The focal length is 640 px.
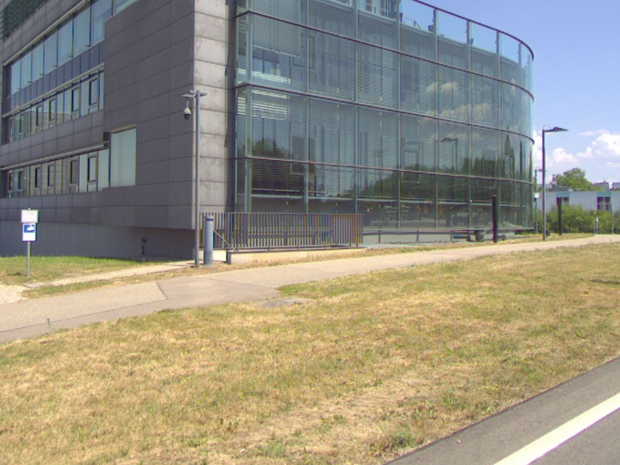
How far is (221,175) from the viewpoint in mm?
19489

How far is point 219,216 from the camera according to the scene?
60.9ft

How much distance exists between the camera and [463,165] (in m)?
28.5

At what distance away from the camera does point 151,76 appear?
20848 mm

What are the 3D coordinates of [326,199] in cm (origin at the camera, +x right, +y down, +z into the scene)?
(52, -112, 2313)

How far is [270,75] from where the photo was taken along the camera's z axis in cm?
2100

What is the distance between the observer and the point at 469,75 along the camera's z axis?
28581mm

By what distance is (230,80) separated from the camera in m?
19.6

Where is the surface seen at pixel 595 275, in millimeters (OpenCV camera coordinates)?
(5577, 778, 14041)

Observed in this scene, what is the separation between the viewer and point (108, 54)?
23.6m

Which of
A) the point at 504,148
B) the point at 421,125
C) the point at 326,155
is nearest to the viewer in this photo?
the point at 326,155

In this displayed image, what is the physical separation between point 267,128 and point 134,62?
5686mm

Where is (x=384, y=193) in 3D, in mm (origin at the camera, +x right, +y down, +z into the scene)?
(2741, -1437, 25031)

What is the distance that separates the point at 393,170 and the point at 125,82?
10.4 m

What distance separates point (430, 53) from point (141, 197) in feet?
43.0

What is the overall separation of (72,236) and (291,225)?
1365 cm

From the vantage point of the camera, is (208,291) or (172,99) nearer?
(208,291)

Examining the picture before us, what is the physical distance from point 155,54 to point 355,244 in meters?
8.83

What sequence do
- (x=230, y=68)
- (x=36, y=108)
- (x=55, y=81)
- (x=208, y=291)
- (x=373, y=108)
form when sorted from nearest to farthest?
(x=208, y=291), (x=230, y=68), (x=373, y=108), (x=55, y=81), (x=36, y=108)

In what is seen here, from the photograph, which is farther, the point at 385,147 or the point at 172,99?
the point at 385,147

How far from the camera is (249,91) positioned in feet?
63.7

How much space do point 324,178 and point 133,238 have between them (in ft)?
25.5

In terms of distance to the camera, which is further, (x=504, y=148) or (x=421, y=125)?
(x=504, y=148)
